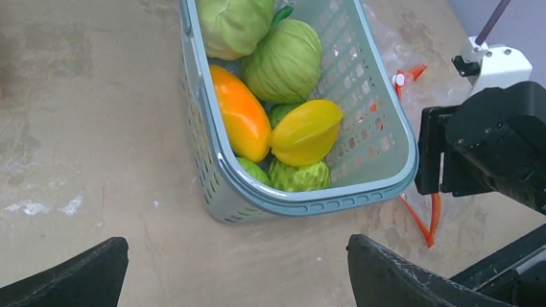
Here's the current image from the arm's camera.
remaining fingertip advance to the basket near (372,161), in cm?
Roughly 20.1 cm ahead of the tips.
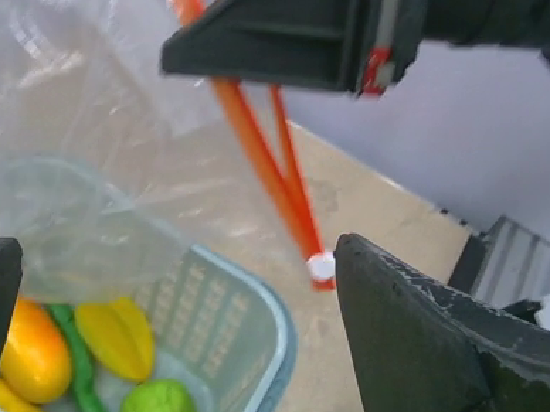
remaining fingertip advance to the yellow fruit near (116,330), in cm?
Roughly 14.5 cm ahead of the tips.
